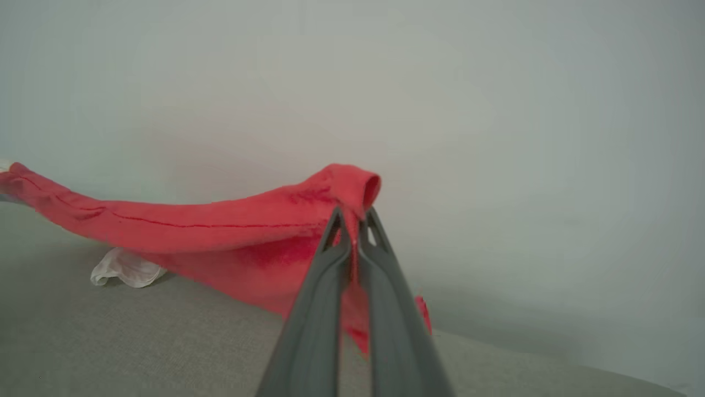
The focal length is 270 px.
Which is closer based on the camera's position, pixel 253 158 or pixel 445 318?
pixel 253 158

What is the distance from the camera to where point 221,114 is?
330mm

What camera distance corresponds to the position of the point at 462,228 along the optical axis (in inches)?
13.82

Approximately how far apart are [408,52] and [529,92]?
117 millimetres

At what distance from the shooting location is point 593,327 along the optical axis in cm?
40.6

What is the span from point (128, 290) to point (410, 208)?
0.337 m

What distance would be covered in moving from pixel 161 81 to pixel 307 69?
0.636ft

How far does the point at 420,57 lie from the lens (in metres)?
0.247

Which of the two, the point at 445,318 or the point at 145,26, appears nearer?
the point at 145,26

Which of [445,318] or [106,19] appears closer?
[106,19]

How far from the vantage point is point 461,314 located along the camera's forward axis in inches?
17.88

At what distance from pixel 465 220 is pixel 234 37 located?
0.337m

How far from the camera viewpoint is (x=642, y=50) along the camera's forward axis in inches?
8.03

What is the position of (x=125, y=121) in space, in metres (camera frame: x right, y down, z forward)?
(-0.323, -0.104, 0.374)

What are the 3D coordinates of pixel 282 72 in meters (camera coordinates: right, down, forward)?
(-0.072, -0.129, 0.283)

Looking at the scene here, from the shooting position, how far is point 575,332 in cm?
42.0

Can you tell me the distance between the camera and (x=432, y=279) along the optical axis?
42.3 centimetres
